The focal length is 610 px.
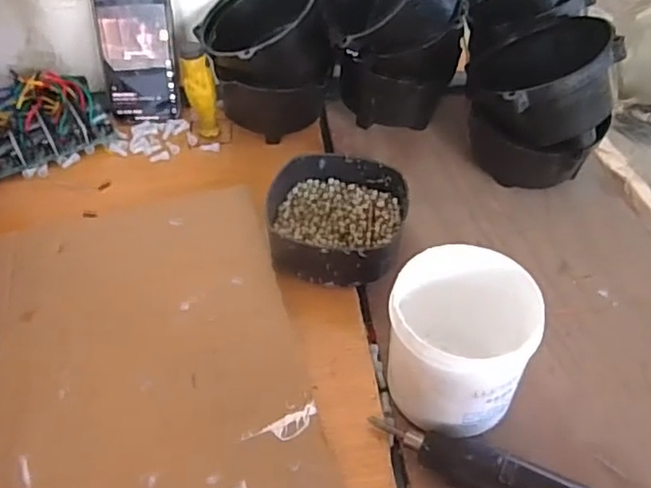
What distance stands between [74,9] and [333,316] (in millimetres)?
455

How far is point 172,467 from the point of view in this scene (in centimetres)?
40.0

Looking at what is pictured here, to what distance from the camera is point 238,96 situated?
2.036 ft

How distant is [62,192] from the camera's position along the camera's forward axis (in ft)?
1.989

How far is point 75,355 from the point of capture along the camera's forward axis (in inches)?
18.20

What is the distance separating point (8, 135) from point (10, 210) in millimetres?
98

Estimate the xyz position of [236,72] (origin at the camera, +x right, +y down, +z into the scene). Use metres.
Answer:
(-0.091, -0.174, 0.618)

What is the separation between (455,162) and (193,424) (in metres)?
0.392

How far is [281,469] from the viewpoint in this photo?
0.395 m

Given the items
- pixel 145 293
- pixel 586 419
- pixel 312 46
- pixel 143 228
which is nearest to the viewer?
pixel 586 419

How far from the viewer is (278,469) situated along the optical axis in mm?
396

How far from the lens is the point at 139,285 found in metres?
0.506

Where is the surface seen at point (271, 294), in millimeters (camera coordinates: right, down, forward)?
(-44, 42, 498)

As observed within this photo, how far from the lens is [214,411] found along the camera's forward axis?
16.84 inches

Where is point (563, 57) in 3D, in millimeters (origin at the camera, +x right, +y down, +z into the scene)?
(237, -186, 602)

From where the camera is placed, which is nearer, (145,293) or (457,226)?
(145,293)

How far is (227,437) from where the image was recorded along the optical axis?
1.357 feet

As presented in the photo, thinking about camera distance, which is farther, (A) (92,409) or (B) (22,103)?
(B) (22,103)

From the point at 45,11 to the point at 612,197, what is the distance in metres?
0.629

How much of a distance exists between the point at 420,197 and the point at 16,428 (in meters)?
0.400

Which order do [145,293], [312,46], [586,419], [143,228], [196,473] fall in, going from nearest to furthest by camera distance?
1. [196,473]
2. [586,419]
3. [145,293]
4. [143,228]
5. [312,46]

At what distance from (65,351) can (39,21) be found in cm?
40.1

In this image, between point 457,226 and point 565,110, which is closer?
point 565,110
